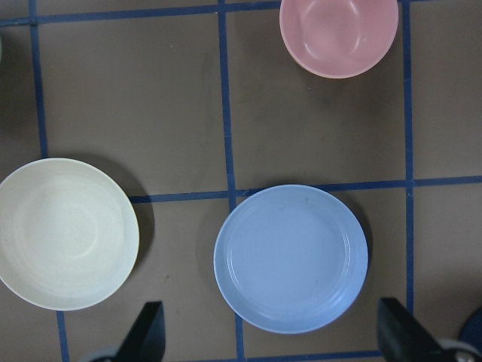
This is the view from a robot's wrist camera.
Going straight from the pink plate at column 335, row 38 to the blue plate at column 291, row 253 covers 29.0 cm.
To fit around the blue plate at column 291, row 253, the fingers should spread 20.4 cm.
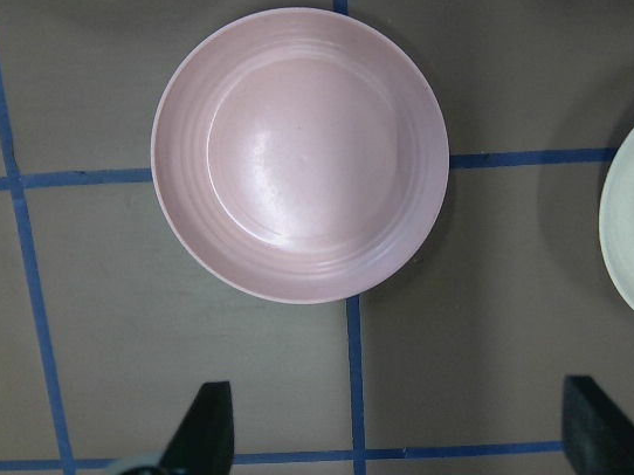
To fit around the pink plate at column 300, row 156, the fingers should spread 20.6 cm.
